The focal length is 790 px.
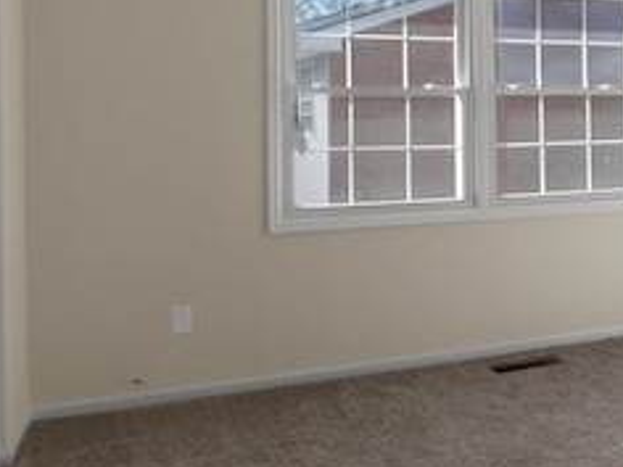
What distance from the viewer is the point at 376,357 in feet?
13.9

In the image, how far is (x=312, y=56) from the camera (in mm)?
4045

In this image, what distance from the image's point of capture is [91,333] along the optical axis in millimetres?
3960

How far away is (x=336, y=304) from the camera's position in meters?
4.16

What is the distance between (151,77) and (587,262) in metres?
2.57

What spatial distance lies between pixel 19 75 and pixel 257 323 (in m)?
1.55

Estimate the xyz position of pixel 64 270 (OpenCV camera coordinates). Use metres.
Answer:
(-1.05, 0.13, 3.91)

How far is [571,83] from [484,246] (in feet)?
3.64

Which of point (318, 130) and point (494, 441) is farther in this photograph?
point (318, 130)

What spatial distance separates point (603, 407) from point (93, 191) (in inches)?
98.6

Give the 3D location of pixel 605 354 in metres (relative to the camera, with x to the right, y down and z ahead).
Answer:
(1.61, 0.67, 4.22)

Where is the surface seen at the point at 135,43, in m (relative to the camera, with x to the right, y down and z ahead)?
(-0.78, -0.89, 3.81)

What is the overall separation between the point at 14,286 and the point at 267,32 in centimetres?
154

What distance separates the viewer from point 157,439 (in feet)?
11.9

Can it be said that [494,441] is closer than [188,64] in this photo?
Yes

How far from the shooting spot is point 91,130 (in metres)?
3.84

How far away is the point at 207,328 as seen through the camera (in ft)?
13.3

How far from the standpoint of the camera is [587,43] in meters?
4.39

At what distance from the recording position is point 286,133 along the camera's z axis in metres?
4.03

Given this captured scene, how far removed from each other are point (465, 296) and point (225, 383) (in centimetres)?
128
